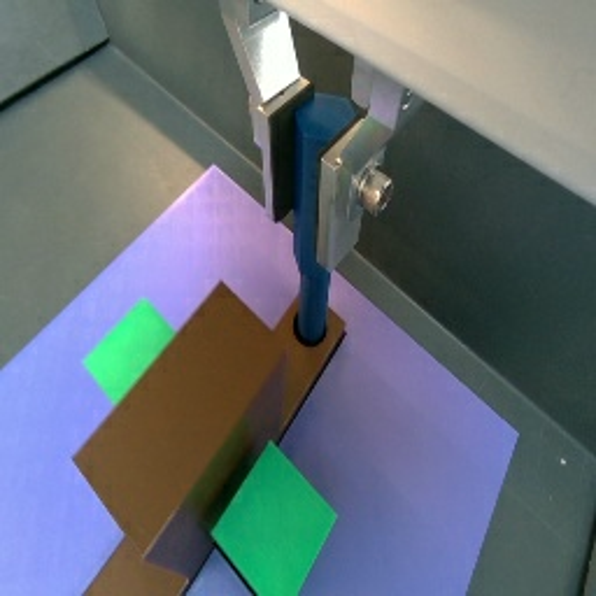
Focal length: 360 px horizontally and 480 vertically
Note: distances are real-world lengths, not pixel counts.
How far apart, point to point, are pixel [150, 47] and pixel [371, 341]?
31.4cm.
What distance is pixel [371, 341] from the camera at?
21.1cm.
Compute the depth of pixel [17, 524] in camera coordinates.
16.1cm.
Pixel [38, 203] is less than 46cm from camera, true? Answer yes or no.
Yes.
